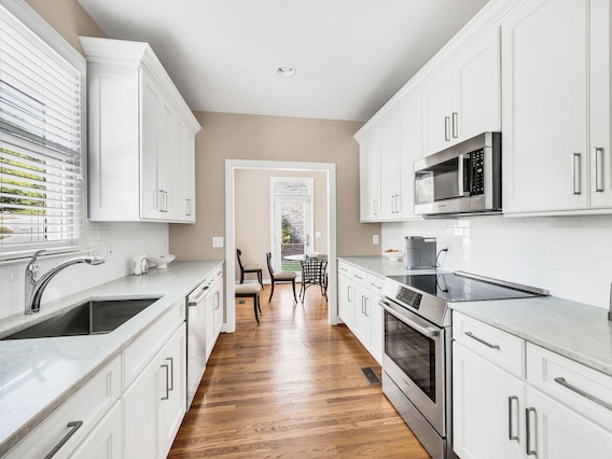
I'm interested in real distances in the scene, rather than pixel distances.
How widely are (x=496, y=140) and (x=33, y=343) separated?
7.36 ft

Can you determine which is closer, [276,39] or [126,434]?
[126,434]

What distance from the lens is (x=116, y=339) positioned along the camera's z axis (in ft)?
3.75

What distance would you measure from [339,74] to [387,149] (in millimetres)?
851

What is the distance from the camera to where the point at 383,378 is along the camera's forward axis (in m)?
2.40

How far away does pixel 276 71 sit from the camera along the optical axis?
2846 millimetres

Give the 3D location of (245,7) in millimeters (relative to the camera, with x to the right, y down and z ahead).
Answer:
(-393, -1448, 2029)

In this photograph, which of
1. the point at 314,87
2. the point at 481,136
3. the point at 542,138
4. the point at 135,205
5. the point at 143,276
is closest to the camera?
the point at 542,138

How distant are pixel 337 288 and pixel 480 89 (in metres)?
2.81

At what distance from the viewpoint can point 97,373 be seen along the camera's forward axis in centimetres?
98

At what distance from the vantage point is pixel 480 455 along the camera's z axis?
1406mm

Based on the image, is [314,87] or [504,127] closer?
[504,127]

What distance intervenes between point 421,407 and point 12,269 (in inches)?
88.4

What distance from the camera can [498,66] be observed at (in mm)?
1655

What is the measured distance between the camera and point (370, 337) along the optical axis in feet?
9.48

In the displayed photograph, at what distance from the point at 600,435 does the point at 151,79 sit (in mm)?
2937

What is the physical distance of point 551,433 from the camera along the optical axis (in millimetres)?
1068

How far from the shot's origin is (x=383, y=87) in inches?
125

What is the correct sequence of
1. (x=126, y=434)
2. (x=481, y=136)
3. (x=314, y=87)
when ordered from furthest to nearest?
(x=314, y=87), (x=481, y=136), (x=126, y=434)

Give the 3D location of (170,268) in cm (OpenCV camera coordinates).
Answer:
(-133, 39, 309)

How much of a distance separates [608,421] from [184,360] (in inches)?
80.9

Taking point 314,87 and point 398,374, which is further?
point 314,87

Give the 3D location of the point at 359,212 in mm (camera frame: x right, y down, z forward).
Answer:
(706, -218, 4053)
